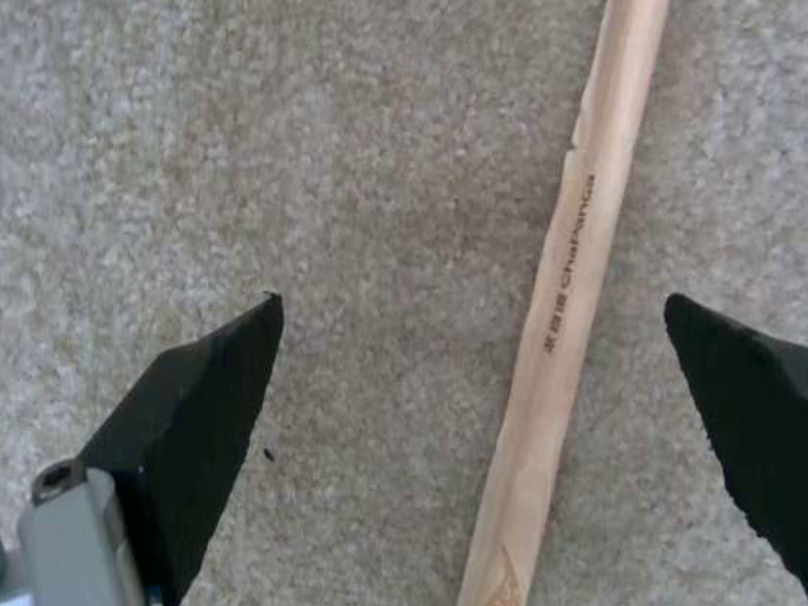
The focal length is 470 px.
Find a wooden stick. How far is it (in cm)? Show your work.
Pixel: (554, 294)
Opposite edges: (534, 284), (598, 300)
Size in pixels = √((598 − 534)² + (300 − 284)²) = 66 px
Actual size ≈ 1.8 cm
Depth = focal length × actual size / size in pixels = 470 × 1.8 / 66 = 12.8 cm
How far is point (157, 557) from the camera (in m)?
0.072
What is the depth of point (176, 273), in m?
0.140
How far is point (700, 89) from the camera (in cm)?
13.3
